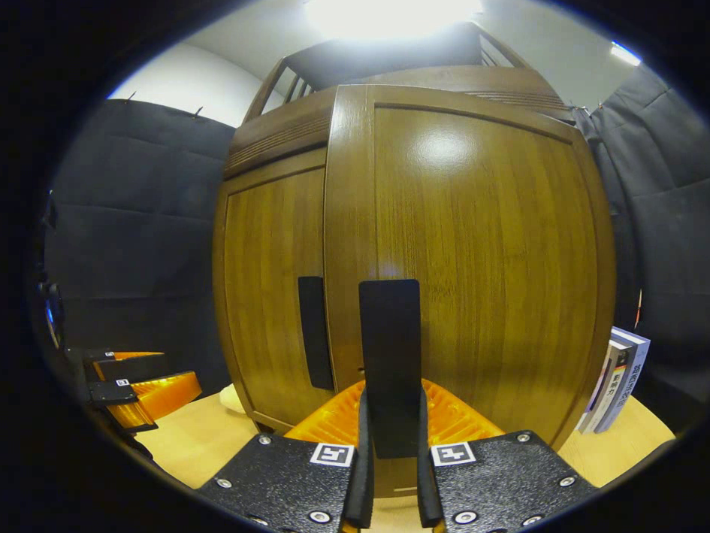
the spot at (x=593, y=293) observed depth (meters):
0.138
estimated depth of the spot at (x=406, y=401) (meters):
0.104
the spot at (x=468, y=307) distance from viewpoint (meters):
0.164
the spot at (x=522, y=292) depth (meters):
0.155
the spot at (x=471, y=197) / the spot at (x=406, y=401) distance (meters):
0.168
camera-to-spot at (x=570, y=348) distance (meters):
0.141
